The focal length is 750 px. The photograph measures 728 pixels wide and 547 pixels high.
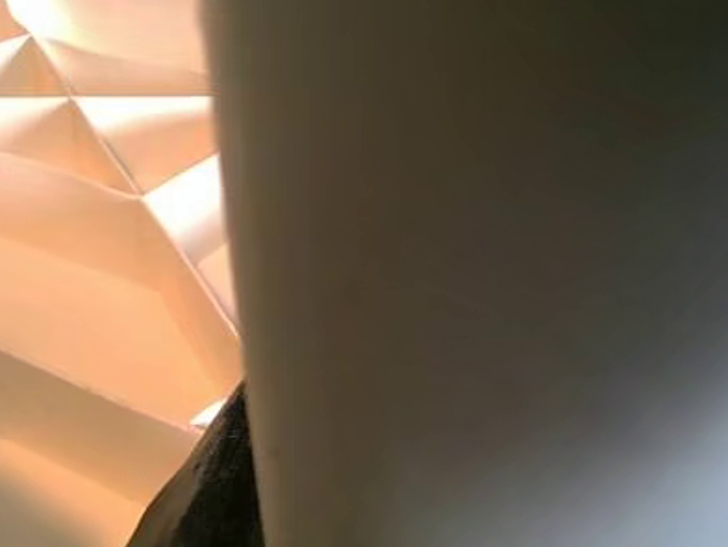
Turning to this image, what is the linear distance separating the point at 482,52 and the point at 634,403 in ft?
0.079

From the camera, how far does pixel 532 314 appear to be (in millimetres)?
46

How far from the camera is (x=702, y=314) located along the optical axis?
44 millimetres

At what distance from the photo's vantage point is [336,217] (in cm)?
4.9

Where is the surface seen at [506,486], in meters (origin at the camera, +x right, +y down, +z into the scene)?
(0.010, 0.015, 0.051)

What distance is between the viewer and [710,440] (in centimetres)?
4.8

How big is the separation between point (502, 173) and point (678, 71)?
0.011 meters

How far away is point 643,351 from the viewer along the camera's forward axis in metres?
0.046

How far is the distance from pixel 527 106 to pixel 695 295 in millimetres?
15

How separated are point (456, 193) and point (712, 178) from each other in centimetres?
1.5

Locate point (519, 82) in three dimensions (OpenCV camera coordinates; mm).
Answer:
(9, -11, 41)

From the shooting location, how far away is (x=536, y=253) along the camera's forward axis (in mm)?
44

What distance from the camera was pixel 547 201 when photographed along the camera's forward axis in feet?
0.141

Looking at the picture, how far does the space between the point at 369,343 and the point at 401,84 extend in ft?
0.057

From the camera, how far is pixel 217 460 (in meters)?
0.068

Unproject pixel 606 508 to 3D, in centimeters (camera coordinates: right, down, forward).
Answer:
(1.7, 1.6, 5.0)

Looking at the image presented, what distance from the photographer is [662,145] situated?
41mm
